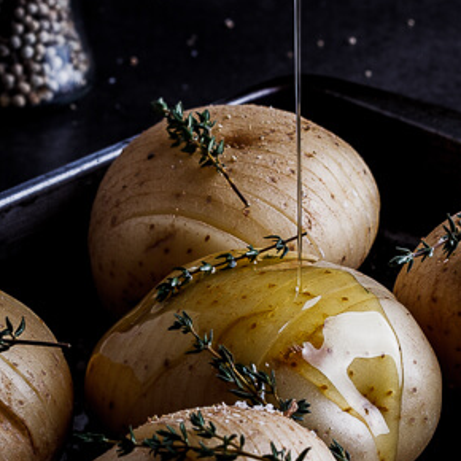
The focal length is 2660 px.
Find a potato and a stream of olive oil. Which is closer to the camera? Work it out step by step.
Potato: at (290, 340), depth ~ 67.8 cm
Stream of olive oil: at (296, 72), depth ~ 75.2 cm
Compare the depths: 67.8 < 75.2
Answer: potato
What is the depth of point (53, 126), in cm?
96.1
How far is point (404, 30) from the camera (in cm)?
103.8
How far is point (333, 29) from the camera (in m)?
1.037
